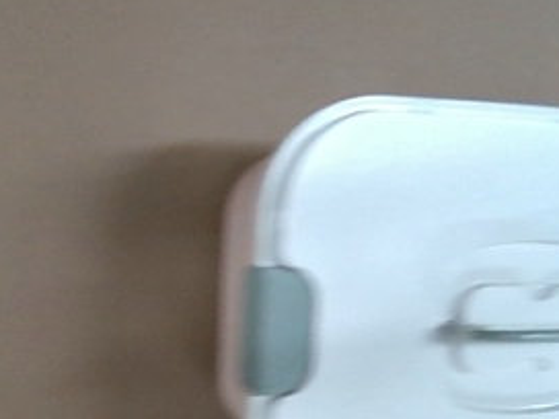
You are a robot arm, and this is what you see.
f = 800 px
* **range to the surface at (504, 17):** 0.613 m
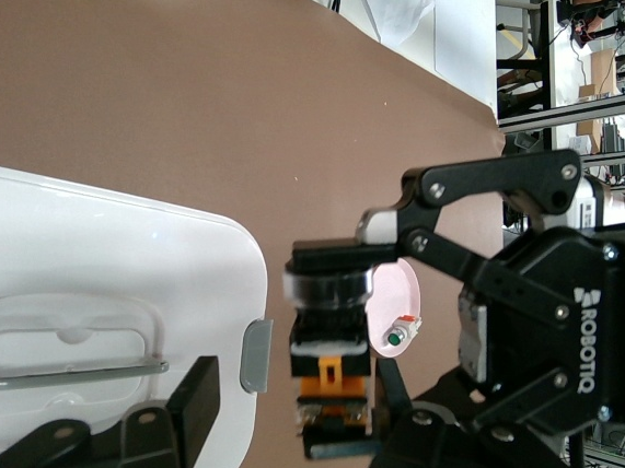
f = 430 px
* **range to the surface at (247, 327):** 0.369 m
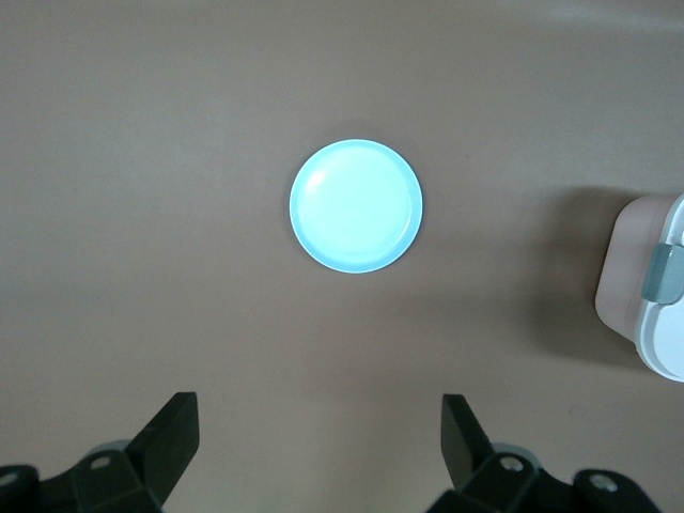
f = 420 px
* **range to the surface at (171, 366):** 0.641 m
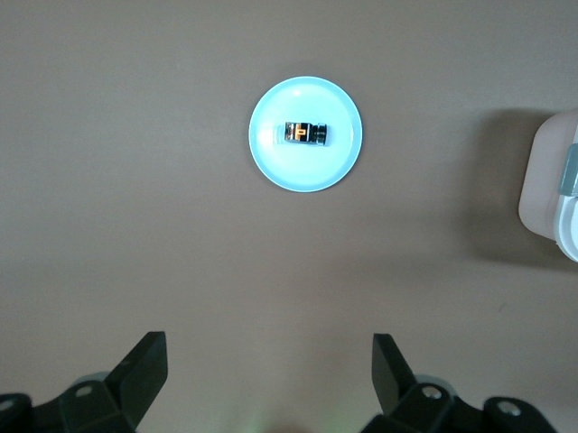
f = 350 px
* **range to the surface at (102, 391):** 0.104 m
